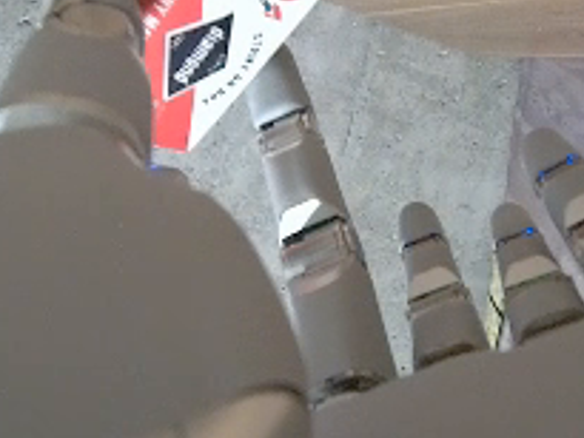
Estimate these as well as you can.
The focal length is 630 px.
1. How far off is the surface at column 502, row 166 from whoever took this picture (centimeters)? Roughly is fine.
87 cm
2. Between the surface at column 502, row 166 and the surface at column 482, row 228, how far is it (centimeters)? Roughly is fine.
9 cm
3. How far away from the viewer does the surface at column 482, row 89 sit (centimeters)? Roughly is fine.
83 cm
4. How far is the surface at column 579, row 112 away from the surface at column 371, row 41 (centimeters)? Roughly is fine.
27 cm
